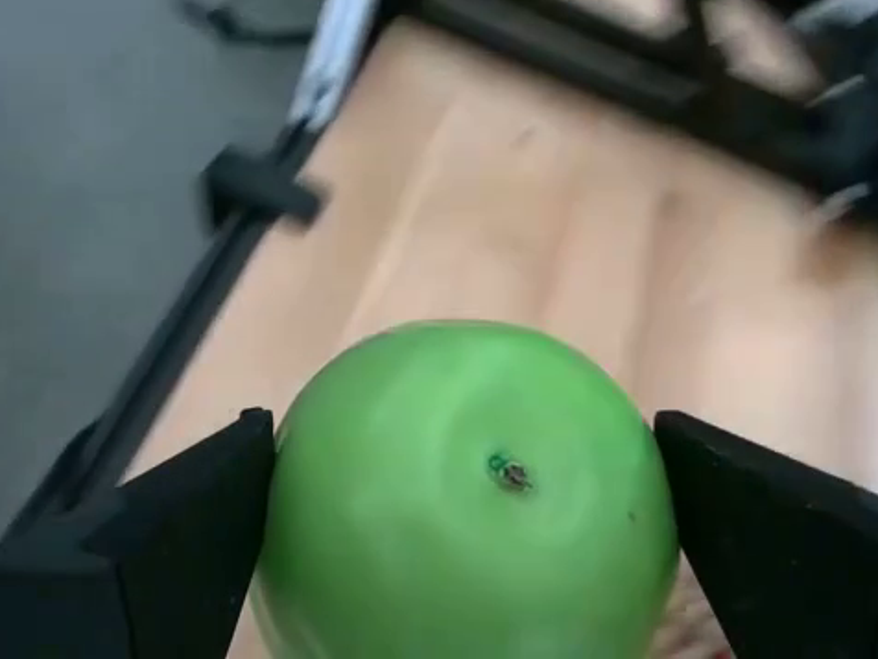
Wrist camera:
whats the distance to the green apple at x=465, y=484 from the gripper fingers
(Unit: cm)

2.8 centimetres

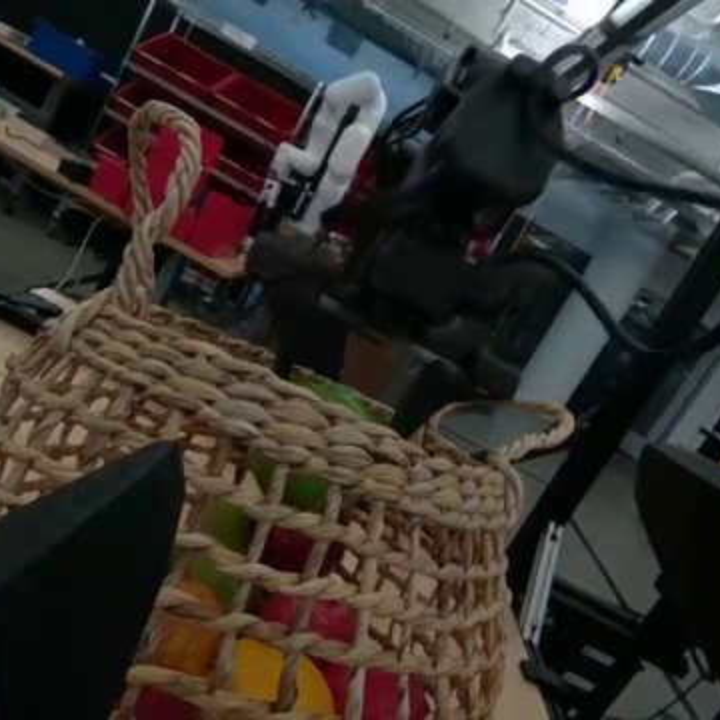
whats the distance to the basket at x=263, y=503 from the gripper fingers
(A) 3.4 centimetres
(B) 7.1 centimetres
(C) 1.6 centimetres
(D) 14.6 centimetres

D

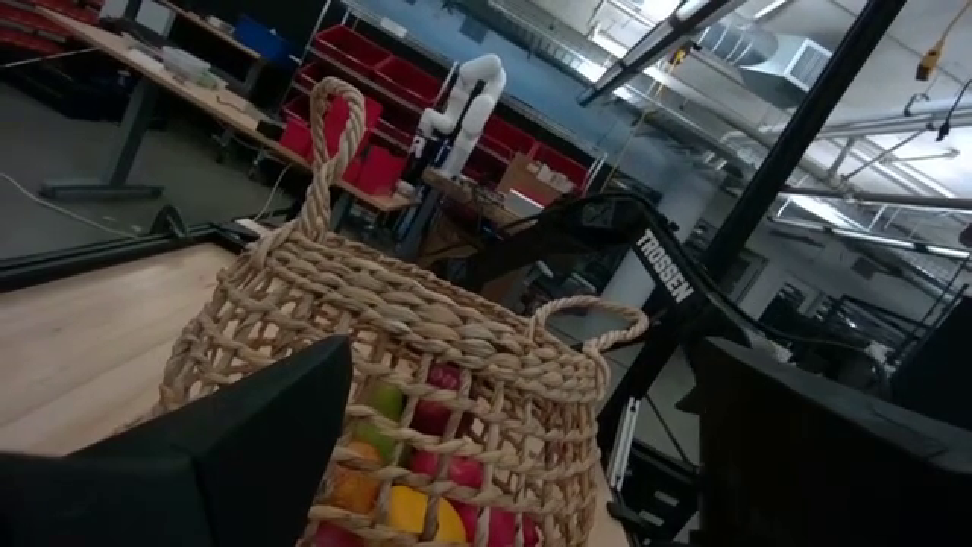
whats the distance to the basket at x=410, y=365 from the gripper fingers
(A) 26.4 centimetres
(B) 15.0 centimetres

B

